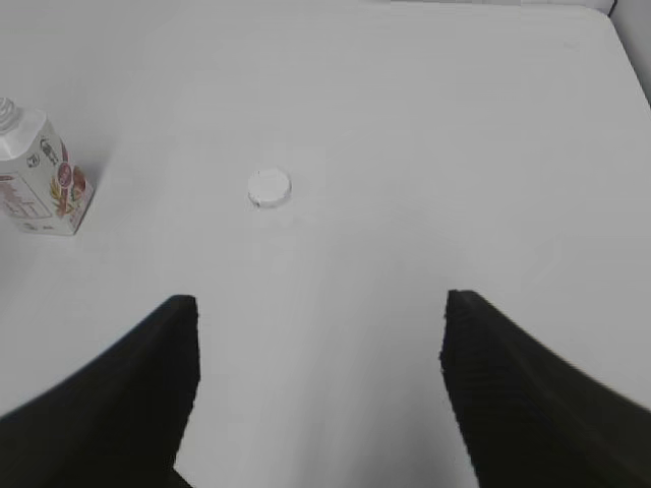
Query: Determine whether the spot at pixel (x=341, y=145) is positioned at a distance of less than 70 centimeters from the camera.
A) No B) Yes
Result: B)
